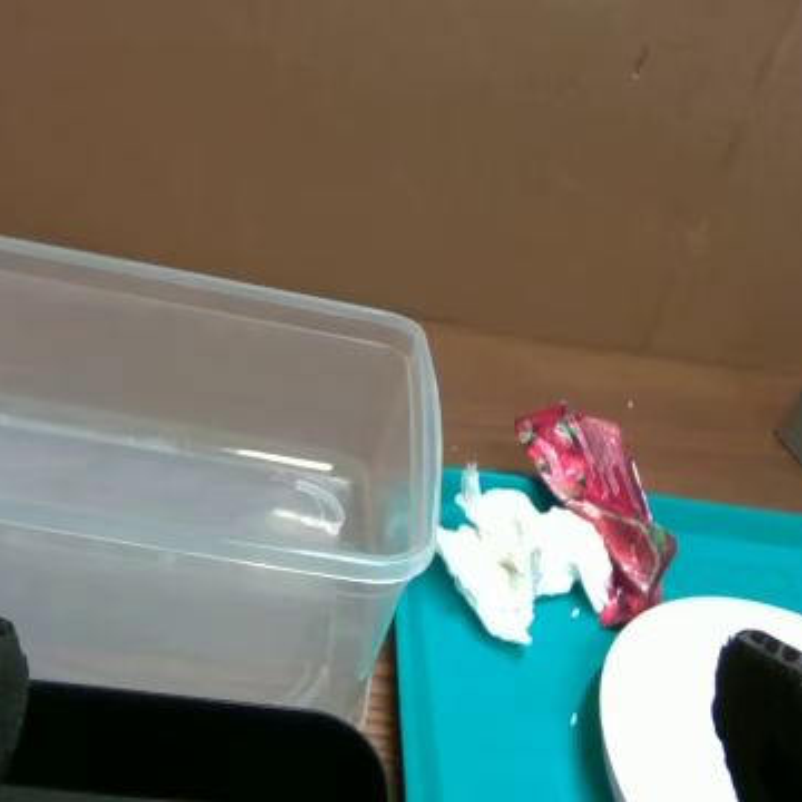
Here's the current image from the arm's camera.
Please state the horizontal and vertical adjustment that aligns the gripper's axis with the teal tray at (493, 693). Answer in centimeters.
right 4.9, down 16.7
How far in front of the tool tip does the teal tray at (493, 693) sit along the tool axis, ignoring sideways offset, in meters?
0.145
